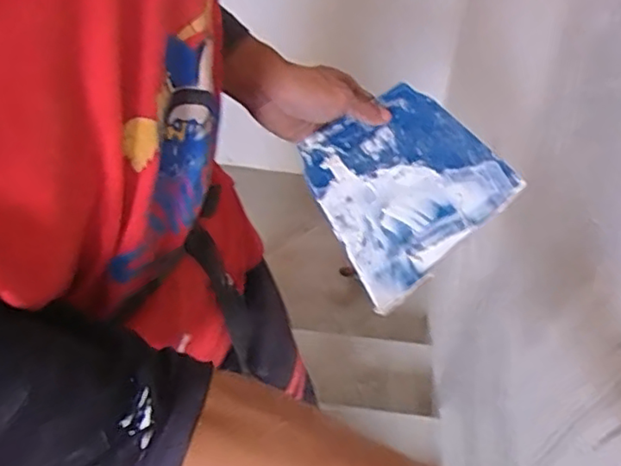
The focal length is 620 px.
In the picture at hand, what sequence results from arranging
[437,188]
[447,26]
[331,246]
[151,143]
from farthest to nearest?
[331,246] → [447,26] → [437,188] → [151,143]

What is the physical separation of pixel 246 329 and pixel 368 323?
134.8 cm

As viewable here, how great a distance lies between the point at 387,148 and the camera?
532mm

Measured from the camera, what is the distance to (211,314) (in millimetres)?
508

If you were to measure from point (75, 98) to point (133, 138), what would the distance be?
0.166ft

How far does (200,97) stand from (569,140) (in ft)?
1.64

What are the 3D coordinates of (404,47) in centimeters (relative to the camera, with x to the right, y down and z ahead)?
(26.7, -53.0, 177.1)

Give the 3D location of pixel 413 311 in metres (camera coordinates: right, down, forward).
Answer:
(0.316, 0.240, 1.907)

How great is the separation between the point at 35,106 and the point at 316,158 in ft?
0.95

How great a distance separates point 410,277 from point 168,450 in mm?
237

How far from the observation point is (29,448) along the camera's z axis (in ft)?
0.89

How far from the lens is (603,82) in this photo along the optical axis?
62.8 centimetres

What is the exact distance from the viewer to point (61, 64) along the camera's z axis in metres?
0.23

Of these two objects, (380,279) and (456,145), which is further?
(456,145)

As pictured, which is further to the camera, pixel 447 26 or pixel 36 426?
pixel 447 26

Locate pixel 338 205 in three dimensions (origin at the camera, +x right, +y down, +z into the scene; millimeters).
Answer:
(22, -21, 485)

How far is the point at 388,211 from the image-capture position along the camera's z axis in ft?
1.66

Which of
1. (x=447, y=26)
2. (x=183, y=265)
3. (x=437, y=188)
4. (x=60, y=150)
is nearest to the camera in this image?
(x=60, y=150)

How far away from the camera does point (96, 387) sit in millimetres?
284

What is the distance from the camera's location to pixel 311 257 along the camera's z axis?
6.521ft

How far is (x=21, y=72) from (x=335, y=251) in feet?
5.99

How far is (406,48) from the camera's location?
69.64 inches

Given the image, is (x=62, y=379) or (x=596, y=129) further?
(x=596, y=129)
